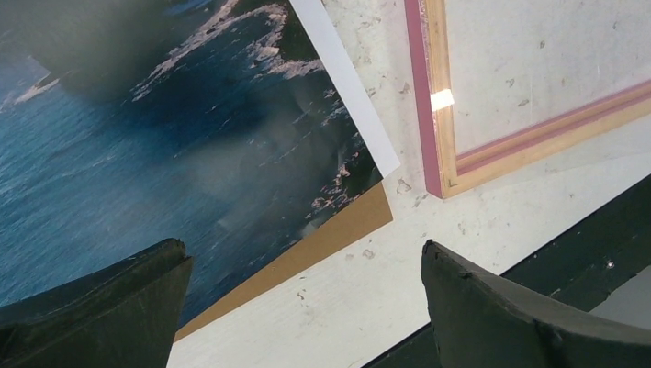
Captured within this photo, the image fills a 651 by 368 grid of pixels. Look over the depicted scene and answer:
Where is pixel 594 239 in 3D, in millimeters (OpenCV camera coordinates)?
(286, 59, 423)

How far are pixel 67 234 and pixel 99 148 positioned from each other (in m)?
0.055

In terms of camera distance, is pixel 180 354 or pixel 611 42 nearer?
pixel 180 354

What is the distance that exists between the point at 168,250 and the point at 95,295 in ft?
0.131

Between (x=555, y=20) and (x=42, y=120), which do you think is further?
(x=555, y=20)

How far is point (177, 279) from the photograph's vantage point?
0.438 feet

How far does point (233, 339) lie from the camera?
29.3 centimetres

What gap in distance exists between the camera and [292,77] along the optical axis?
24.4 centimetres

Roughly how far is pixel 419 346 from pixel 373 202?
16.9cm

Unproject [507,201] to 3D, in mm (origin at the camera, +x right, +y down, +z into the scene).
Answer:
(162, 16, 356)

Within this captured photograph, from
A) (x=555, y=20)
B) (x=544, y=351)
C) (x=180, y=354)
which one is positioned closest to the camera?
(x=544, y=351)

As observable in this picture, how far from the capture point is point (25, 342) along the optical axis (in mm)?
65

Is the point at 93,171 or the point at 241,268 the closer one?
the point at 93,171

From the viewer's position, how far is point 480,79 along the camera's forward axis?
0.303m

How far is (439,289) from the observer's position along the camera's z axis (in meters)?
0.125

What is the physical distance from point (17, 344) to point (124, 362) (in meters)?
0.038

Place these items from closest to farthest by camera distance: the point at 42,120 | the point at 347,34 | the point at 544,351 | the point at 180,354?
the point at 544,351 < the point at 42,120 < the point at 347,34 < the point at 180,354

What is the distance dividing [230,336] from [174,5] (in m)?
0.223

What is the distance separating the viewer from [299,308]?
0.307 m

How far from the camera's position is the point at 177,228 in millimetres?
246

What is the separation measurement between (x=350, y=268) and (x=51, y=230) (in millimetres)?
203

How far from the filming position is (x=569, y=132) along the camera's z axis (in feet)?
1.108

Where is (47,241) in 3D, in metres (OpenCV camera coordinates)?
(-0.159, 0.033, 0.220)
